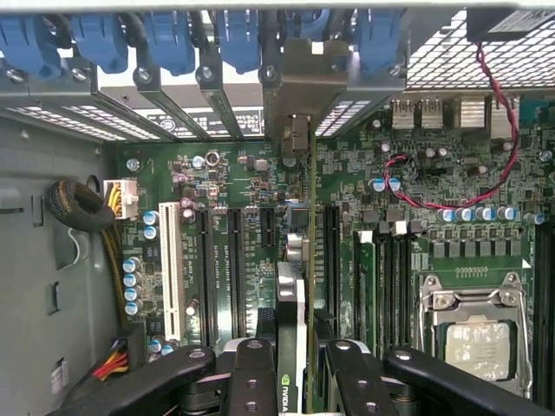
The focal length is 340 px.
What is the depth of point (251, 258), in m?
0.223
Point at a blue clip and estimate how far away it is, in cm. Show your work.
Position in the image: (170, 40)
Edge pixels: (149, 47), (190, 38)
Size in the image = √((190 − 149)² + (47 − 38)²) = 42 px
True size ≈ 1.2 cm
Depth = focal length × true size ÷ size in the image = 340 × 1.2 ÷ 42 = 9.7 cm
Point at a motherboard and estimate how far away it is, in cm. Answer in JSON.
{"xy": [234, 173], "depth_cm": 22.0}
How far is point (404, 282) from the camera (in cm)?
22.5
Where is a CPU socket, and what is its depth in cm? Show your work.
Position in the image: (473, 334)
Edge pixels: (416, 337), (527, 334)
Size in the image = √((527 − 416)² + (337 − 334)²) = 111 px
True size ≈ 7.5 cm
Depth = focal length × true size ÷ size in the image = 340 × 7.5 ÷ 111 = 23.0 cm
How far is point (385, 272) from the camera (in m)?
0.225
